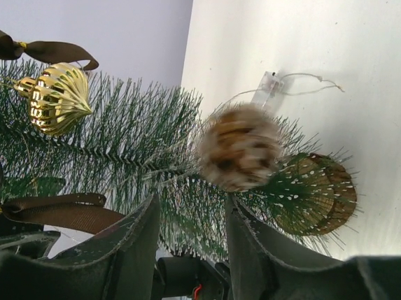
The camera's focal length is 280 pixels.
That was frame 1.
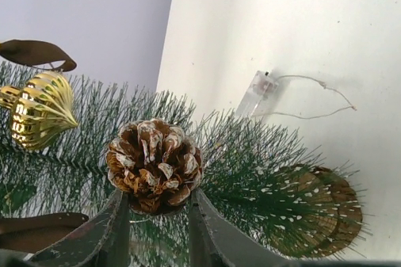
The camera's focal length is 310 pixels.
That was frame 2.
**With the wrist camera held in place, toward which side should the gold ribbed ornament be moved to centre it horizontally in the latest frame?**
right

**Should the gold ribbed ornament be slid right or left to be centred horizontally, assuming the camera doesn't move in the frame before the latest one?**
right

